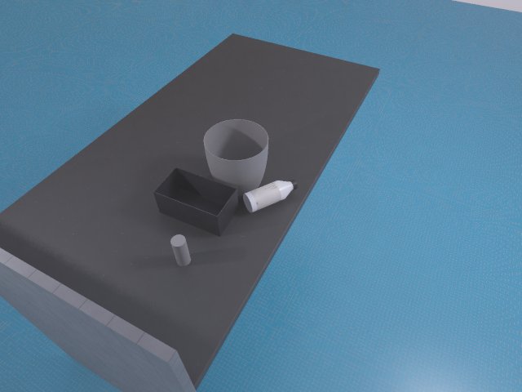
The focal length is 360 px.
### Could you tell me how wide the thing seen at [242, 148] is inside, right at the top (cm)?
17.6 cm

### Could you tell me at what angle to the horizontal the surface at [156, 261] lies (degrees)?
0 degrees

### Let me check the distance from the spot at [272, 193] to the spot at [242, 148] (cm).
20.6 cm

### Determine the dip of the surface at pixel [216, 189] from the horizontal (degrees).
90 degrees

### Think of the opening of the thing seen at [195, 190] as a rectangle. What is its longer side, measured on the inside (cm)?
19.3 cm

